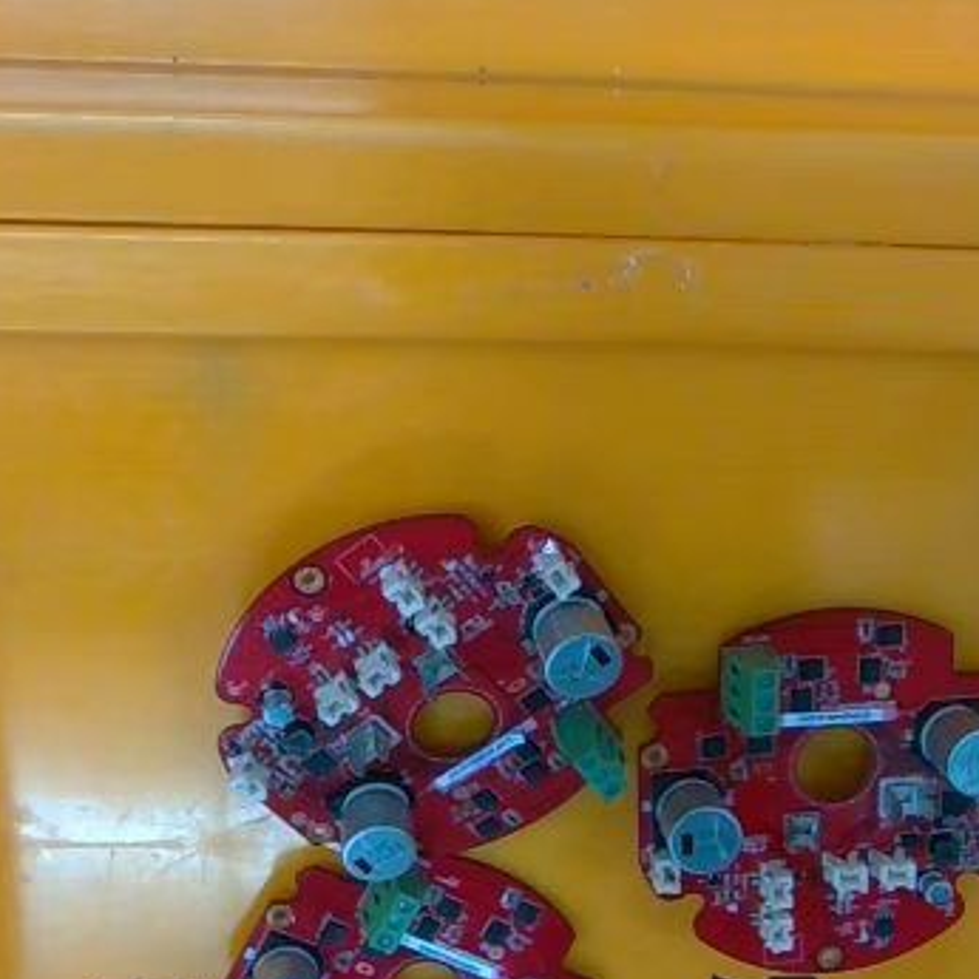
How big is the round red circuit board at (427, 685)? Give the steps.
Real size ≈ 9.3 cm
Opposite edges: (217, 685), (642, 685)
Apparent size = 642 − 217 = 425 px
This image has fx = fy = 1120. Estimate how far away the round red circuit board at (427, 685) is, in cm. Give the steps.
Distance from the camera = focal length × real size ÷ apparent size = 1120 × 9.3 ÷ 425 = 24.5 cm
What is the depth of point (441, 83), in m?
0.207
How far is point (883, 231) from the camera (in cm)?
15.7
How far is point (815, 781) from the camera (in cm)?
26.0
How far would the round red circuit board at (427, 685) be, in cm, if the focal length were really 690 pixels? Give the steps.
Distance from the camera = focal length × real size ÷ apparent size = 690 × 9.3 ÷ 425 = 15.1 cm
